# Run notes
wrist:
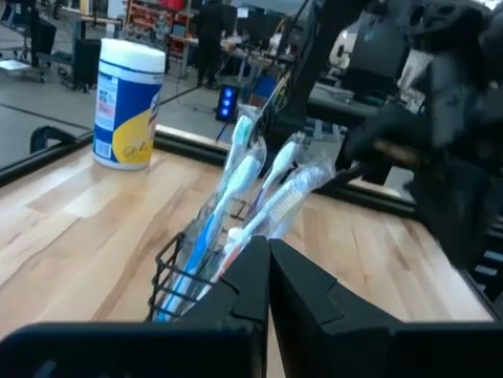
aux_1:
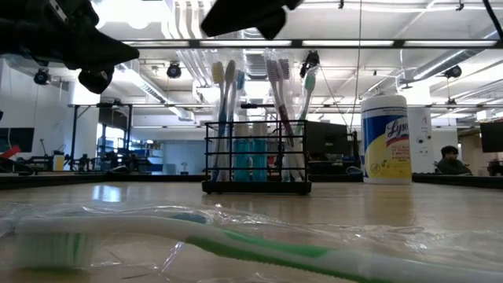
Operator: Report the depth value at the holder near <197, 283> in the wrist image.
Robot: 292 mm
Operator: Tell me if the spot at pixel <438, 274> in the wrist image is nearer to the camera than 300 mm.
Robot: no
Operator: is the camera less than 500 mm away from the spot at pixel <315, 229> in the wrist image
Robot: no
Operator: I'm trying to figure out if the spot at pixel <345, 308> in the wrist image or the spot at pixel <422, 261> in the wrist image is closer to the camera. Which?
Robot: the spot at pixel <345, 308> in the wrist image
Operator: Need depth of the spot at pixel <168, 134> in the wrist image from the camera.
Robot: 852 mm
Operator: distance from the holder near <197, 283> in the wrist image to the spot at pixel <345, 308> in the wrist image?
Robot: 244 mm
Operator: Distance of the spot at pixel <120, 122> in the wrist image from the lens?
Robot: 611 mm
